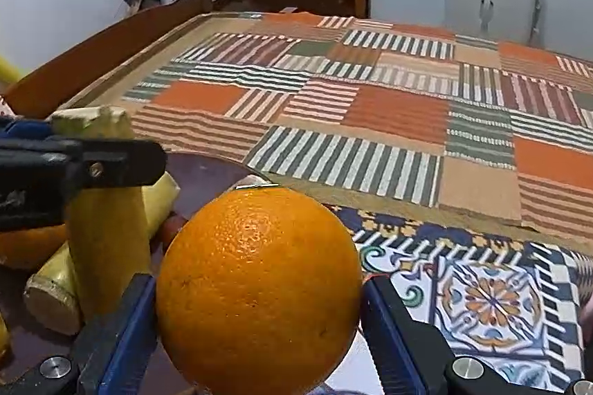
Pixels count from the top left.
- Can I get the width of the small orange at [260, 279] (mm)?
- Roughly 52 millimetres.
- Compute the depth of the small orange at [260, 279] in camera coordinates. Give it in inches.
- Looks like 3.7 inches.
